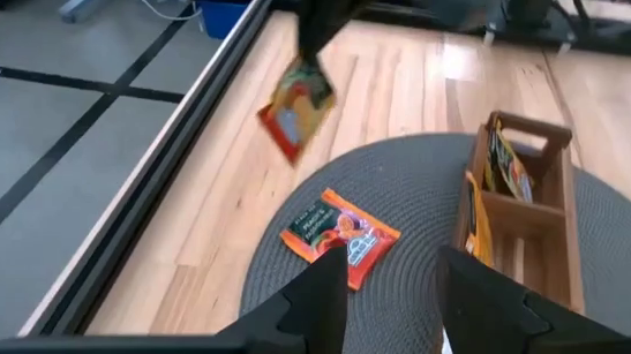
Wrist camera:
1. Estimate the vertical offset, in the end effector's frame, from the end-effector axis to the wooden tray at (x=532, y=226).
Down 6.5 cm.
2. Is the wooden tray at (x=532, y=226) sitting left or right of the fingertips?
Right.
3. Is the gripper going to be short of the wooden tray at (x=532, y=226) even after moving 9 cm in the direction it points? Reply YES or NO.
YES.
